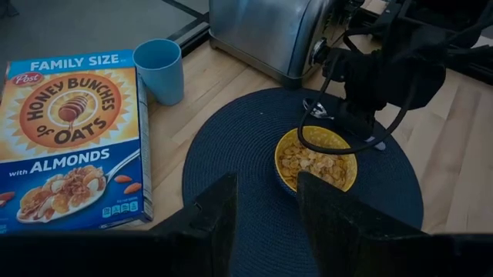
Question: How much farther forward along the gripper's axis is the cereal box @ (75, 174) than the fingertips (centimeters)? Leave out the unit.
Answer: 20.9

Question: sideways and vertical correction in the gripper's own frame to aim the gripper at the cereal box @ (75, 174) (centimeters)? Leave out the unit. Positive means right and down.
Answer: (-25.0, 10.5)

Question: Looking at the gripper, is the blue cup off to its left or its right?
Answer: left

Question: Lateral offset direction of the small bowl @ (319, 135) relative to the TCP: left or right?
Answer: right

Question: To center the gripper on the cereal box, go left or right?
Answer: left

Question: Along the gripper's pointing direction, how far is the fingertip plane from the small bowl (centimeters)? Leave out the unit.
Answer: 28.4

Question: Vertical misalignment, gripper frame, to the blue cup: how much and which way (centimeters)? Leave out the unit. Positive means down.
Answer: -5.1

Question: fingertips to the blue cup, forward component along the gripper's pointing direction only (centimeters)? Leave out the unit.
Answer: 37.2

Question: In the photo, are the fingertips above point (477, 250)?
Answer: yes

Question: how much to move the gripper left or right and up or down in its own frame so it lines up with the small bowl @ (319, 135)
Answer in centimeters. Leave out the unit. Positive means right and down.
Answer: (10.3, 7.4)

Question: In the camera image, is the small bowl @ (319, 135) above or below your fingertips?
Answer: above

